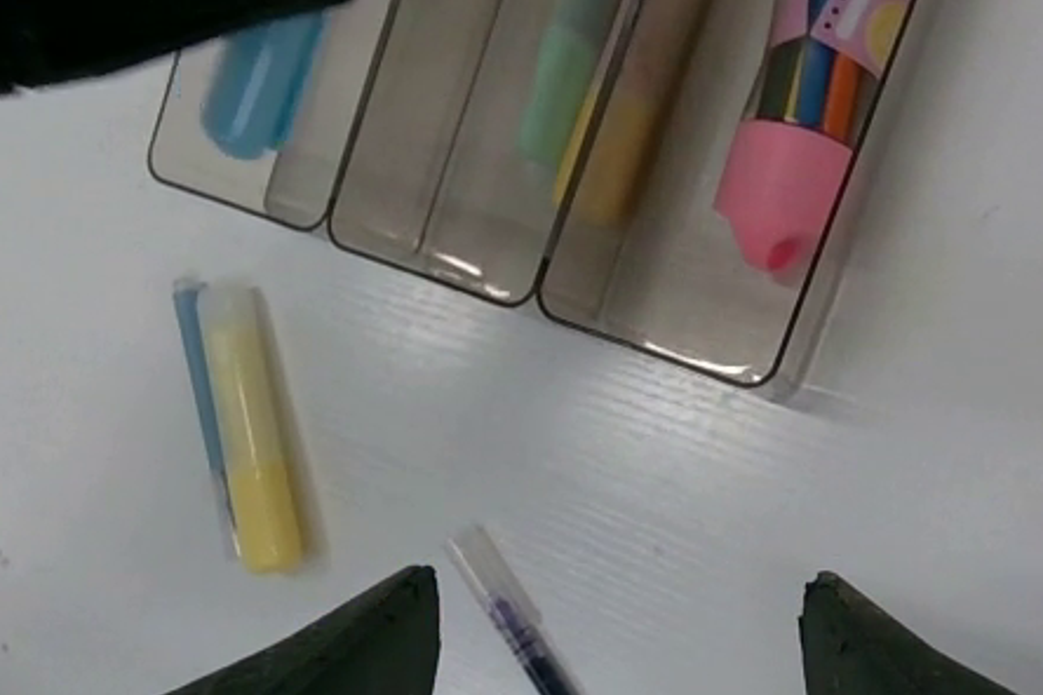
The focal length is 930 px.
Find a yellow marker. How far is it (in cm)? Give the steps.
Position in the image: (268, 531)
Edge pixels: (226, 291), (275, 570)
Size in the image = sqrt((275 - 226)^2 + (570 - 291)^2) = 283 px
True size: about 11.6 cm
Distance from the camera = focal length * true size / size in the image = 930 * 11.6 / 283 = 38.1 cm
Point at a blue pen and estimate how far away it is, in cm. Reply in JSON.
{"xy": [478, 559], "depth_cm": 35.3}
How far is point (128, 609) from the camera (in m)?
0.396
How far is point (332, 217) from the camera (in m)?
0.367
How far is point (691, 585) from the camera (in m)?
0.332
